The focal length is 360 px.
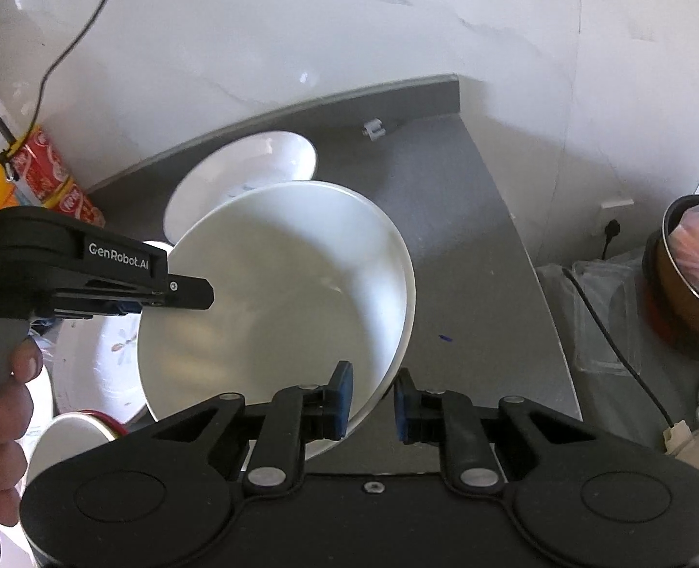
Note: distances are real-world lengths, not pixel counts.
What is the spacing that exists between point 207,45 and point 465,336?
360mm

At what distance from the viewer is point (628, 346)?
36.8cm

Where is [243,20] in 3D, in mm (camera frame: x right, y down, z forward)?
(-108, -256, 274)

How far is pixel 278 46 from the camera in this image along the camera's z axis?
0.302 metres

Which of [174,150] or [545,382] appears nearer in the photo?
[545,382]

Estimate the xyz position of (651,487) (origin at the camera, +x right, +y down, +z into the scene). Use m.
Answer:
(0.053, 0.036, 0.039)

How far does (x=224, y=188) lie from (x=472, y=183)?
24.9cm

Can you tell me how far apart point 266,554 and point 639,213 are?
716 mm

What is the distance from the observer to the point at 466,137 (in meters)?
0.330

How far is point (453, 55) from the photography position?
0.311 metres

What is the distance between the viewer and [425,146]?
33.6 cm

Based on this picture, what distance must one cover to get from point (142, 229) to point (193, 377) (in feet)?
0.937

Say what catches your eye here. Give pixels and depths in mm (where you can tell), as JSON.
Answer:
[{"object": "plain white bowl", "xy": [277, 304], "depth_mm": 215}, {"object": "black cable", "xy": [606, 333]}, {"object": "flower-pattern plate", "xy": [96, 362], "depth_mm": 290}, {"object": "red-rimmed cup", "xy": [73, 438]}]

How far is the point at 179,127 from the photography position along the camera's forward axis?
0.365 metres

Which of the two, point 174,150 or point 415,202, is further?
point 174,150

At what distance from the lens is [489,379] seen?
0.658 feet

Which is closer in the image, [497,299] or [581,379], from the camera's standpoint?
[497,299]

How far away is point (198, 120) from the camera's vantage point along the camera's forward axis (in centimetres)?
36.3
